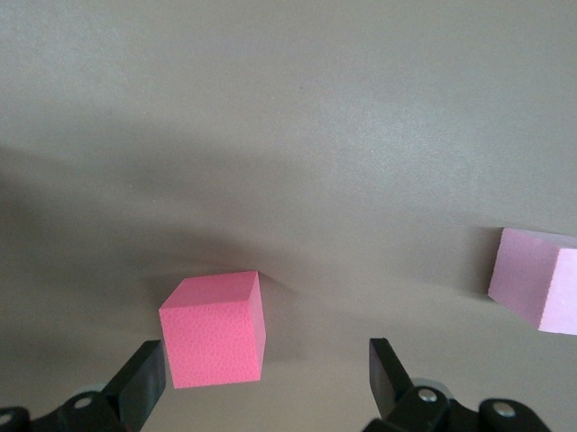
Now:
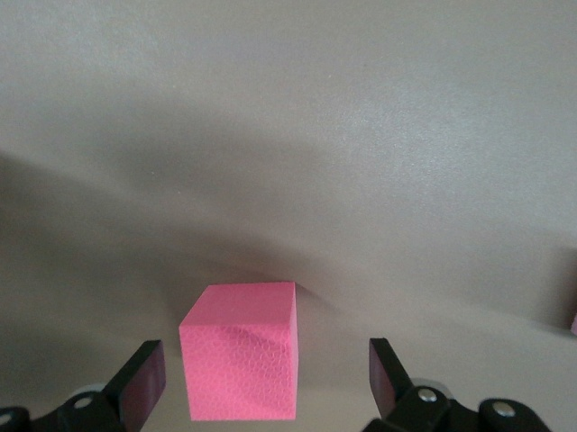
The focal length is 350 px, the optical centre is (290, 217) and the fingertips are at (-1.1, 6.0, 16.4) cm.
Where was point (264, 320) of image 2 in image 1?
[230, 300]
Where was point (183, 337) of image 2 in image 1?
[163, 318]
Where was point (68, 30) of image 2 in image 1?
[52, 70]
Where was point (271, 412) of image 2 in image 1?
[240, 375]
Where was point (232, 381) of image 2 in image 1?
[205, 352]
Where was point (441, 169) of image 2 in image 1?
[370, 168]
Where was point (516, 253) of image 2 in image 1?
[437, 233]
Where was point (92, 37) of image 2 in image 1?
[72, 75]
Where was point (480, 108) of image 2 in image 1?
[397, 117]
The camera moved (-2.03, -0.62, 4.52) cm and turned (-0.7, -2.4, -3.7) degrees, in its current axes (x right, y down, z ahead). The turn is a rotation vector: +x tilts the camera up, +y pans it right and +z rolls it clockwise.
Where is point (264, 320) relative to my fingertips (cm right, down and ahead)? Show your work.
In image 1: (230, 300)
Lens distortion: small
Without the rotation = (230, 300) rotated by (0.7, 2.4, 3.7) degrees = (240, 291)
Parallax in y = 291 - 320 = -29 px
Pixels from centre = 291 - 217 = 74 px
Depth = (focal length · move down - pixels from centre · move ahead) / parallax = (350 · (-0.62) - 74 · 4.52) / (-29) = (-217 - 334.48) / (-29) = -551.48 / (-29) = 19.0 cm
Right of the camera = (x - centre x) · depth / focal length = (264 - 290) · 19.0 / 350 = -1.4 cm
Down from the camera = (y - centre y) · depth / focal length = (320 - 217) · 19.0 / 350 = 5.6 cm
Offset = (right, down, depth) - fingertips = (-1.4, 5.6, 19.0) - (-1.1, 6.0, 16.4) = (-0.3, -0.4, 2.6) cm
Between the fingers? no
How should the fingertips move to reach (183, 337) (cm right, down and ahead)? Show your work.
In image 1: (163, 318)
Lens distortion: small
Without the rotation = (163, 318) rotated by (0.7, 2.4, 3.7) degrees = (174, 304)
Parallax in y = 304 - 337 = -33 px
Pixels from centre = 304 - 217 = 87 px
Depth = (focal length · move down - pixels from centre · move ahead) / parallax = (350 · (-0.62) - 87 · 4.52) / (-33) = (-217 - 393.24) / (-33) = -610.24 / (-33) = 18.5 cm
Right of the camera = (x - centre x) · depth / focal length = (183 - 290) · 18.5 / 350 = -5.7 cm
Down from the camera = (y - centre y) · depth / focal length = (337 - 217) · 18.5 / 350 = 6.3 cm
Offset = (right, down, depth) - fingertips = (-5.7, 6.3, 18.5) - (-1.1, 6.0, 16.4) = (-4.6, 0.3, 2.1) cm
Between the fingers? no
